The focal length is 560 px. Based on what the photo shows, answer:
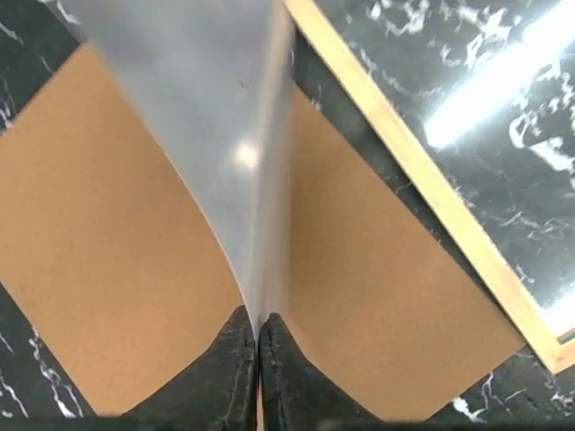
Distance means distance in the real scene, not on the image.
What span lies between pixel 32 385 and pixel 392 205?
34.7cm

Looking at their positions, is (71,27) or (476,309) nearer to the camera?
(476,309)

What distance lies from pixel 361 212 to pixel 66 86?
0.273 metres

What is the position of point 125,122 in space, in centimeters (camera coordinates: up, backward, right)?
(7.6, -45.8, -13.4)

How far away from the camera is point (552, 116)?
1.263 ft

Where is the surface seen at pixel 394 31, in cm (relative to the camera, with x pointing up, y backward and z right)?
(13.2, -41.2, 7.7)

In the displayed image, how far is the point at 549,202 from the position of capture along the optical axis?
1.254ft

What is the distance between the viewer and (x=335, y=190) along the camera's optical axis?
41.3cm

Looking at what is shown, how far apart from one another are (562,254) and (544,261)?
0.012 metres

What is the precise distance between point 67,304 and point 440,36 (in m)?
0.365

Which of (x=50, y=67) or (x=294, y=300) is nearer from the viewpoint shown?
(x=294, y=300)

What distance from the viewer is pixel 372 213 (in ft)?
1.333

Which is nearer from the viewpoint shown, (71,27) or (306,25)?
(306,25)

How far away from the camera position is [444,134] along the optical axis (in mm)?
401

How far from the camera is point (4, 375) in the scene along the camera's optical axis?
48.1 cm

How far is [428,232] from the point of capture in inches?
15.61

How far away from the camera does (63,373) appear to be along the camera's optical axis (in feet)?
1.532

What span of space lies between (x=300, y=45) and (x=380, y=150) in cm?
10.1

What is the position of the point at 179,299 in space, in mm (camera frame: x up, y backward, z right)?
(-68, -440, -87)

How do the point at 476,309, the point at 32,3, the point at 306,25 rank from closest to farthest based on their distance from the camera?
the point at 476,309
the point at 306,25
the point at 32,3

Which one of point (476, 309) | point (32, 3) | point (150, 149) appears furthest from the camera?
point (32, 3)

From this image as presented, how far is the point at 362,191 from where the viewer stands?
16.09 inches

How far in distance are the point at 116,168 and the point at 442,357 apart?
0.295 metres
